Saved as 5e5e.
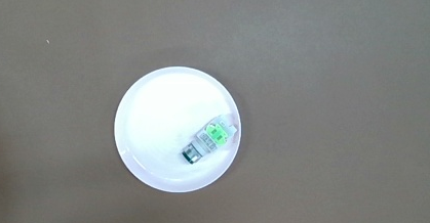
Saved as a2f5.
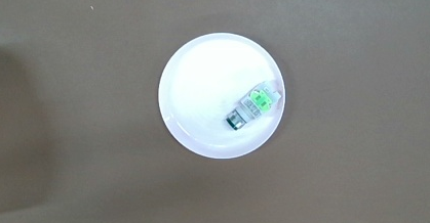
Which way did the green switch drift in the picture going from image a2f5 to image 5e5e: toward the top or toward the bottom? Toward the bottom
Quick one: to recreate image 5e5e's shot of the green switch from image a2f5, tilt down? No
